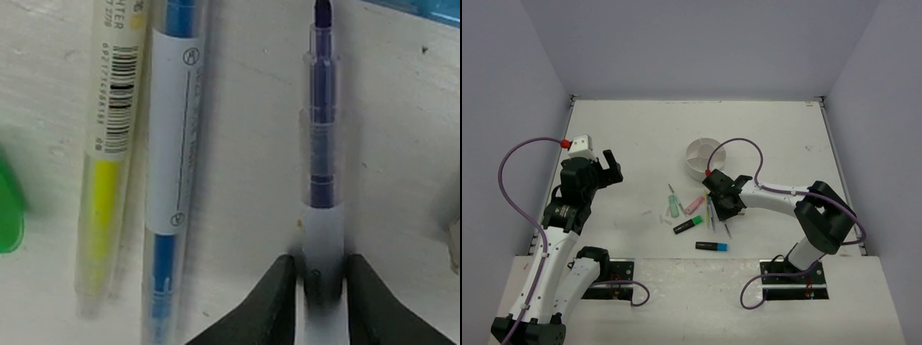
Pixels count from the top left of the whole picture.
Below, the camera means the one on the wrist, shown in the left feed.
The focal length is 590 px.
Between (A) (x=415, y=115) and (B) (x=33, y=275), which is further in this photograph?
(B) (x=33, y=275)

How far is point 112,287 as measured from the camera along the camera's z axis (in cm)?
16.3

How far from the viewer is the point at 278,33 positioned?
11.7 centimetres

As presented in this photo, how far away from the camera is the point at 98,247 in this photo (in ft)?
0.50

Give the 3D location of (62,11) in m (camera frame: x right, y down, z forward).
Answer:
(-0.032, -0.032, 0.123)

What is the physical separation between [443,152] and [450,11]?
4.3 cm

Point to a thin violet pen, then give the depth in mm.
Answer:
(319, 115), 121 mm

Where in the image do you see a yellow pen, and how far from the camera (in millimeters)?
[115, 40], 119 millimeters

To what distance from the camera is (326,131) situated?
0.402ft

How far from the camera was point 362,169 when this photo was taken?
131mm

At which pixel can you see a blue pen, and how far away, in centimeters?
(174,85), 12.2 centimeters

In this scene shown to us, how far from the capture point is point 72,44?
0.414ft

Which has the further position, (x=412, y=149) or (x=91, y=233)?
(x=91, y=233)

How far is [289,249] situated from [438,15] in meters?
0.07

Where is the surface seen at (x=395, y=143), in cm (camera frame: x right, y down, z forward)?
(3.6, -0.6, 12.6)

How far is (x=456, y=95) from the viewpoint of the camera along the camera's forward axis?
0.385 feet

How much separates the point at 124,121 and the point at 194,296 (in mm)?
56

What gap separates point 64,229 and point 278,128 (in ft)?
0.20

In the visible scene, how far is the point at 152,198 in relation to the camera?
13.9 cm
